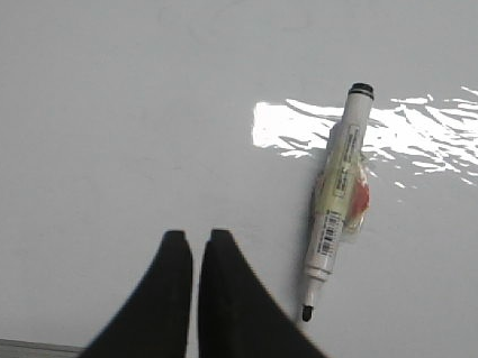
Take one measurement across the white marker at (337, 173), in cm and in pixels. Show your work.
Physical span: about 13.7 cm
Endpoints: (309, 319), (356, 83)
Span in pixels = sqrt((356 - 309)^2 + (319 - 83)^2) = 241 px
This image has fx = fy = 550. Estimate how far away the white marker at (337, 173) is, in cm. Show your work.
Distance = focal length * physical span / span in pixels = 550 * 13.7 / 241 = 31.3 cm
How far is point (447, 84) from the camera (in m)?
0.367
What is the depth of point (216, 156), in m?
0.342
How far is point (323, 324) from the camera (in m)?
0.300
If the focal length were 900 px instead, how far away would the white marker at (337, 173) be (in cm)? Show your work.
Distance = focal length * physical span / span in pixels = 900 * 13.7 / 241 = 51.2 cm
